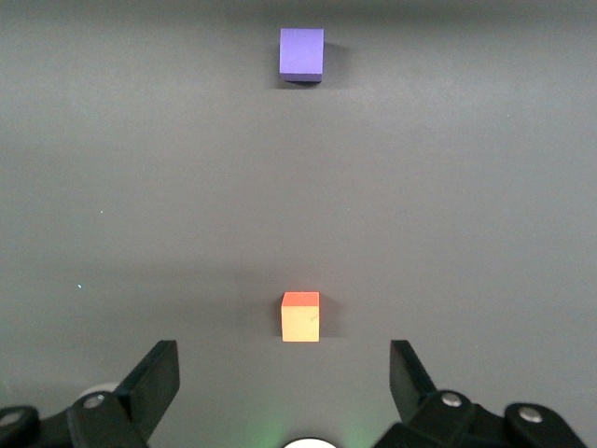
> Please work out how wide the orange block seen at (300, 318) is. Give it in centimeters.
6.3 centimeters
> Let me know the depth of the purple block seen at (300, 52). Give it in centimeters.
51.6 centimeters
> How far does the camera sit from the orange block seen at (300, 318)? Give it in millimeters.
591 millimeters
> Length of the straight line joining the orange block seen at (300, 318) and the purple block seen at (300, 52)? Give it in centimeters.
40.8 centimeters
